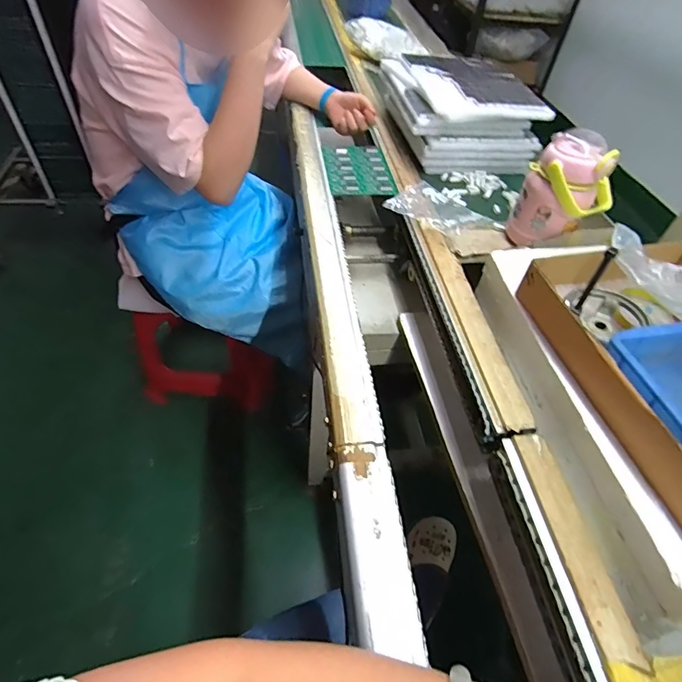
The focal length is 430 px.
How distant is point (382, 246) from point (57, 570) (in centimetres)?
115.3

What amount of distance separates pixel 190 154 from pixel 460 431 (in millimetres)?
589

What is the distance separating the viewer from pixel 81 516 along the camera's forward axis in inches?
46.40

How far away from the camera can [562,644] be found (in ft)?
1.223

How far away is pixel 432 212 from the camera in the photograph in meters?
0.753

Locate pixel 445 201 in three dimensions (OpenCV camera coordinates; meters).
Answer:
(0.190, -0.253, 0.783)

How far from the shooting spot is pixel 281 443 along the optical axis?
4.112ft

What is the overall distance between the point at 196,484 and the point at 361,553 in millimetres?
975

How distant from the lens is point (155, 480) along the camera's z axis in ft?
4.039

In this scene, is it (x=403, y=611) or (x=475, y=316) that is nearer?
(x=403, y=611)

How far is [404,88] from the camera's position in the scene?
0.891m

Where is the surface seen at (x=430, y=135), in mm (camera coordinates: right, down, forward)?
(168, -387, 813)

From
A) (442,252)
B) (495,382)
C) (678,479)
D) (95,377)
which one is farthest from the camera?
(95,377)

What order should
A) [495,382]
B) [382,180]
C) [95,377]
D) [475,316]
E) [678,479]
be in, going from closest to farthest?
[678,479]
[495,382]
[475,316]
[382,180]
[95,377]

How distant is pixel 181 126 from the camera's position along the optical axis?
664mm

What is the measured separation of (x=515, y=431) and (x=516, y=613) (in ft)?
0.599

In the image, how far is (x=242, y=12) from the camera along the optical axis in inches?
24.50

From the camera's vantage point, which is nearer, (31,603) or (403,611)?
(403,611)

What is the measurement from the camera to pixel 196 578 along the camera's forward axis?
1.111 metres

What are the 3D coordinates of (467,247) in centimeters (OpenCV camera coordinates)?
(20.5, -15.3, 70.1)

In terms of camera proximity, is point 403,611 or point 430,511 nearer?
point 403,611

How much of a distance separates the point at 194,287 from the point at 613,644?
0.810 metres

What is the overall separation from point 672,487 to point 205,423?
115.0 cm
